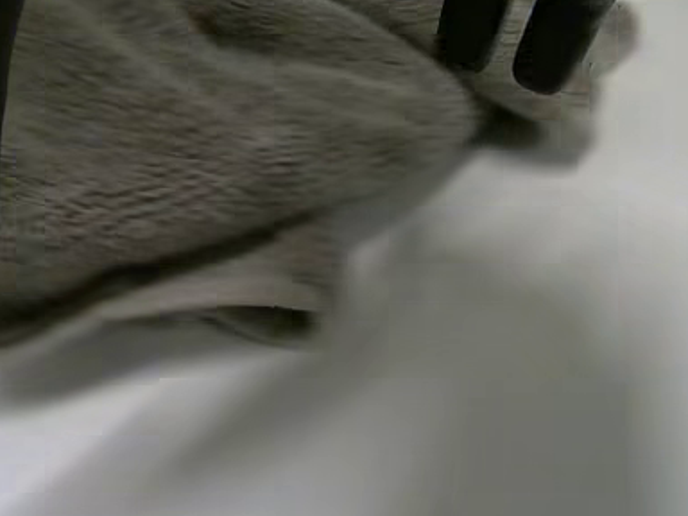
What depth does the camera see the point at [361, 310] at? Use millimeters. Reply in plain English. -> Roughly 284 millimetres from the viewpoint.
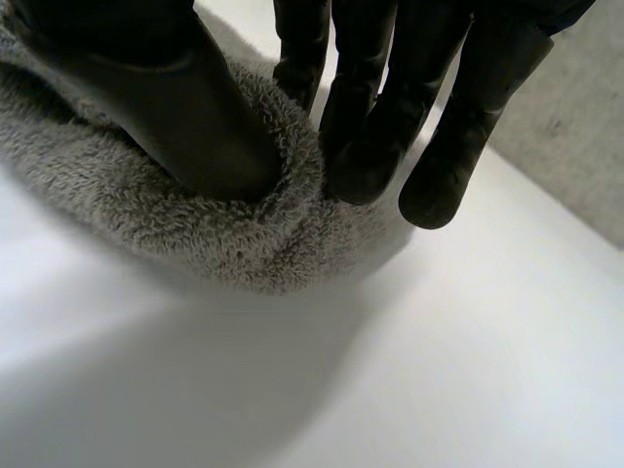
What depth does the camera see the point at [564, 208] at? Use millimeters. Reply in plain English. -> Roughly 527 millimetres from the viewpoint.
